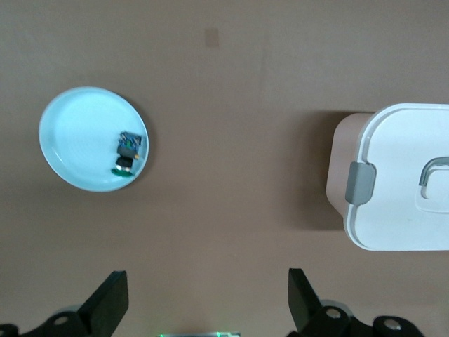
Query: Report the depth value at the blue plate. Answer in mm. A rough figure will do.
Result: 490 mm
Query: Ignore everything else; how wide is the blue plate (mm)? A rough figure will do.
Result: 186 mm
